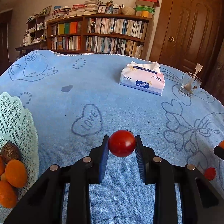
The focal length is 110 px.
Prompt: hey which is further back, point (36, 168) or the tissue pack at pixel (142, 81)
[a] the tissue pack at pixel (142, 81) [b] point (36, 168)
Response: a

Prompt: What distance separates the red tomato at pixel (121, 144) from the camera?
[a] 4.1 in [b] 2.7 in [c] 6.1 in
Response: a

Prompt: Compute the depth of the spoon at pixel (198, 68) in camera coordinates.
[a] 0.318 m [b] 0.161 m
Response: a

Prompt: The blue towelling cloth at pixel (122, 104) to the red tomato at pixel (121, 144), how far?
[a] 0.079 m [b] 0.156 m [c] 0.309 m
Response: b

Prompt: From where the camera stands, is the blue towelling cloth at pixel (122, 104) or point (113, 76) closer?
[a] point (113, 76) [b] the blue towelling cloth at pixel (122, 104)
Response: b

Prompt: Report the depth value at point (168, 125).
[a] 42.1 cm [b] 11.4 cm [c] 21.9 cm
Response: c

